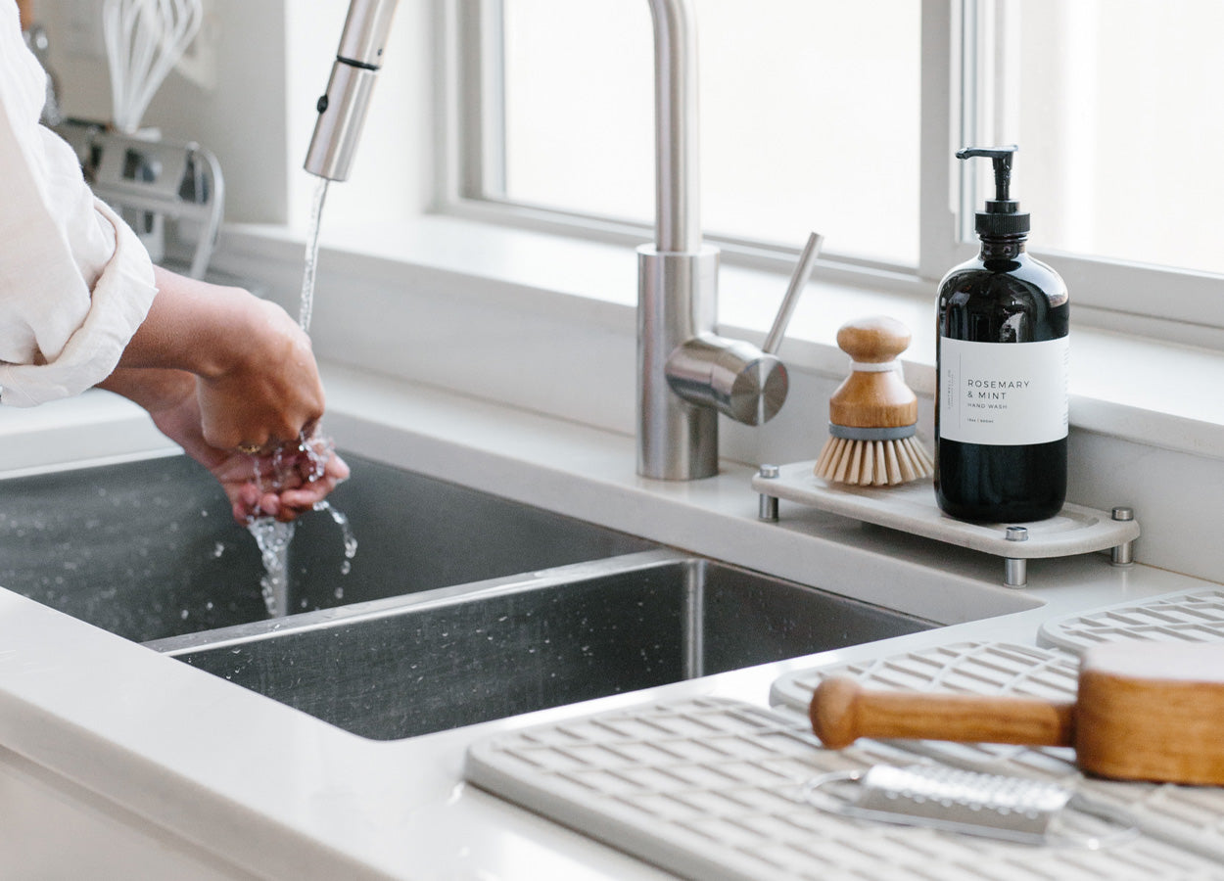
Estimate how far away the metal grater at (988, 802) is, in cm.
151.0
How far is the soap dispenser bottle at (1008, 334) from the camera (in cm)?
185.5
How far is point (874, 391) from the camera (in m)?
1.969
